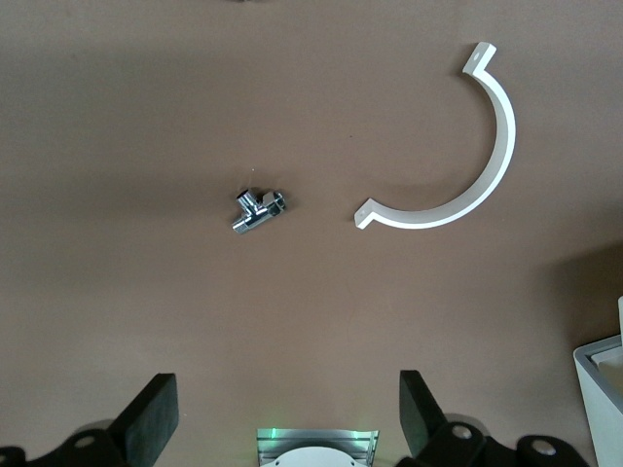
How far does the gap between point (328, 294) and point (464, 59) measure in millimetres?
283

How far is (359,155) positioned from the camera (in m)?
0.369

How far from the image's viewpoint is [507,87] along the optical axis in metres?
0.336

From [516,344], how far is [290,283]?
31.9cm

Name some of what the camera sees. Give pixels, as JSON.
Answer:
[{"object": "white C-shaped ring", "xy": [487, 181]}]

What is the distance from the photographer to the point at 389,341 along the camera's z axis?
501 mm

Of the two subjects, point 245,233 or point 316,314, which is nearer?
point 245,233

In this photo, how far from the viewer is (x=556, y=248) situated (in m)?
0.425

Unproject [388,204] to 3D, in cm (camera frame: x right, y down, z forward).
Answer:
(7.8, -3.5, 39.6)

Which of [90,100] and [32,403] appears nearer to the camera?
[90,100]

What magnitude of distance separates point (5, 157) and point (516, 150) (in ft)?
1.642

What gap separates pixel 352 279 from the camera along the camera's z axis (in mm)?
447

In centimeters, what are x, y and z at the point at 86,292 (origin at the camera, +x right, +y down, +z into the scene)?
(-27.7, 6.6, 45.4)

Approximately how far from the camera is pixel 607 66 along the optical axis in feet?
1.074

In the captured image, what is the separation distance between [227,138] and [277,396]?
1.266ft

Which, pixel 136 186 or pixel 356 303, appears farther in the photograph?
pixel 356 303

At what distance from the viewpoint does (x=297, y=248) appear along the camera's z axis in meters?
0.424

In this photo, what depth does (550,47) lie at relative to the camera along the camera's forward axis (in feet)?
1.047
